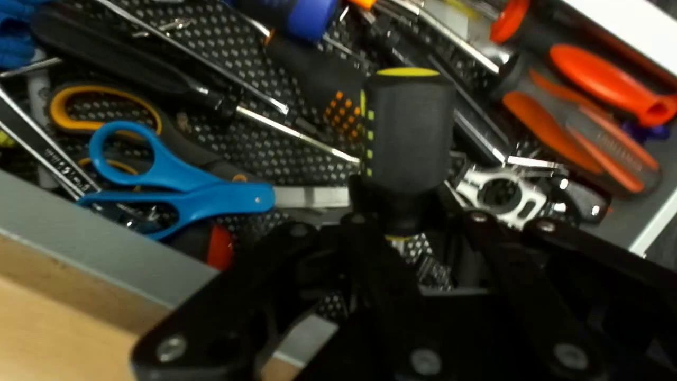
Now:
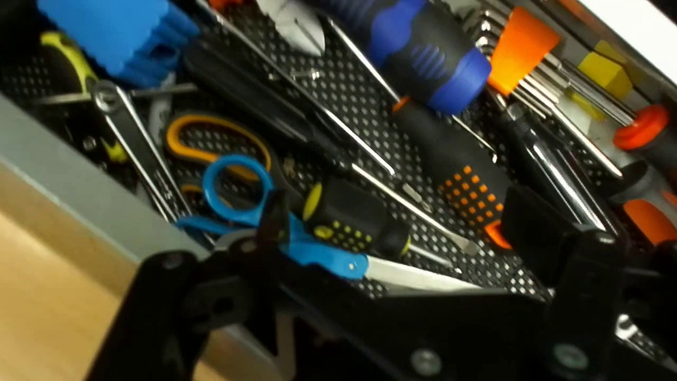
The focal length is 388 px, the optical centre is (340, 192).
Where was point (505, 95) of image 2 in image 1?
[369, 9]
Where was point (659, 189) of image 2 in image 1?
[531, 77]
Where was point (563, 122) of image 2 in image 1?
[433, 26]
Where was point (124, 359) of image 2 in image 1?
on the gripper
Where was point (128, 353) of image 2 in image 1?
on the gripper
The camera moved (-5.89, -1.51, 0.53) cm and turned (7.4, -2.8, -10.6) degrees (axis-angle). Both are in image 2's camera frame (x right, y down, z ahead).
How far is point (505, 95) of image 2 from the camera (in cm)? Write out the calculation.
Same point in image 1: (369, 9)
Lens distortion: small
With the camera's turn undone = (369, 9) rotated by (-7.4, 2.8, 10.6) degrees = (414, 75)
Shift in x = 414 - 505 = -91 px
Pixels from centre = 414 - 340 = 74 px
Depth = (focal length × move right - pixels from centre × move ahead) / shift = (388 × (-5.89) - 74 × 0.53) / (-91) = (-2285.32 - 39.22) / (-91) = -2324.54 / (-91) = 25.5 cm
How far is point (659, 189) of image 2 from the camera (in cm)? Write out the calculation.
Same point in image 1: (531, 77)
Lens distortion: small
With the camera's turn undone = (531, 77) rotated by (-7.4, 2.8, 10.6) degrees = (564, 166)
Shift in x = 564 - 659 = -95 px
Pixels from centre = 564 - 340 = 224 px
Depth = (focal length × move right - pixels from centre × move ahead) / shift = (388 × (-5.89) - 224 × 0.53) / (-95) = (-2285.32 - 118.72) / (-95) = -2404.04 / (-95) = 25.3 cm
